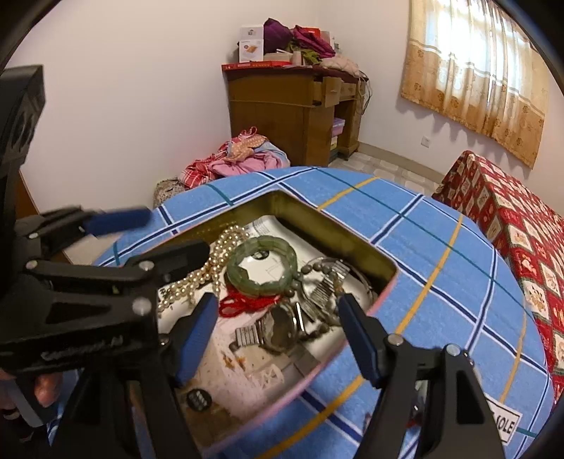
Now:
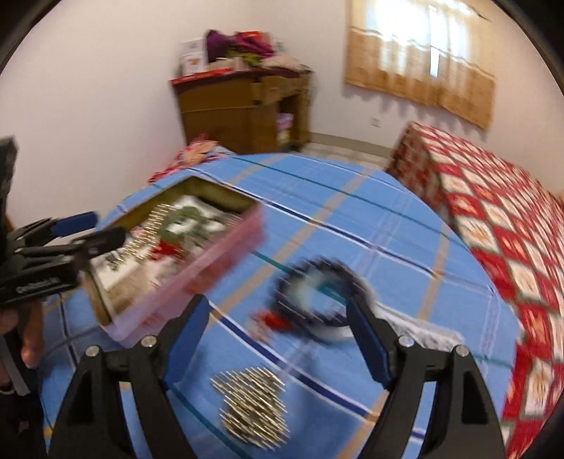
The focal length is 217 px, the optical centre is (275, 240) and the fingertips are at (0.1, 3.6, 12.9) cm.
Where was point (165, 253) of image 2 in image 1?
[241, 302]
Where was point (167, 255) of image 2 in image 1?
[244, 306]
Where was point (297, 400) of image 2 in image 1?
out of view
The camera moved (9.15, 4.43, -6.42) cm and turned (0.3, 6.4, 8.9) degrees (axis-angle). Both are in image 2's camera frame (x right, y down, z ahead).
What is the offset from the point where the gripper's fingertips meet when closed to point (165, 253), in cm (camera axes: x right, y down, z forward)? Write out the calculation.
In image 1: (241, 302)
Lens distortion: too large to triangulate
Estimated depth: about 23.2 cm
Right of the camera: about -13.0 cm
Down from the camera: about 1.5 cm
From the fingertips = (right, down, depth) - fingertips = (-13.0, 1.5, 23.2) - (0.1, 3.6, 12.9) = (-13.1, -2.1, 10.3) cm
Between the fingers? no
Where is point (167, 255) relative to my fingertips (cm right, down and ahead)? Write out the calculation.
In image 1: (244, 306)
Lens distortion: too large to triangulate
Estimated depth: about 23.3 cm
Right of the camera: about -12.8 cm
Down from the camera: about 1.8 cm
From the fingertips = (right, down, depth) - fingertips = (-12.8, 1.8, 23.3) - (0.1, 3.6, 12.9) = (-12.9, -1.8, 10.4) cm
Between the fingers? no
